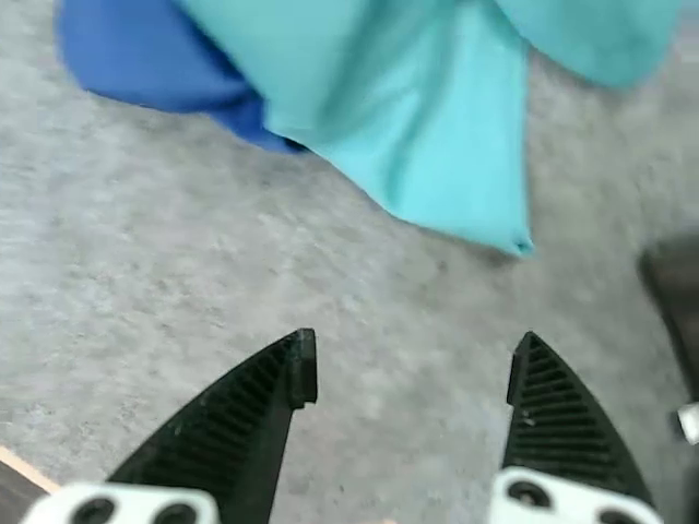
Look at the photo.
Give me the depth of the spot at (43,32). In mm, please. Roughly 157 mm.
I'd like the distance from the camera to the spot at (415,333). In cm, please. Roughly 19.0 cm.
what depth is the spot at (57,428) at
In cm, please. Roughly 20.3 cm.
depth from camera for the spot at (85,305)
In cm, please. Roughly 18.7 cm.
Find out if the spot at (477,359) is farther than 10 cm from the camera Yes.
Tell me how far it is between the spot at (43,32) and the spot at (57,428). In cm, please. Roughly 15.0 cm.
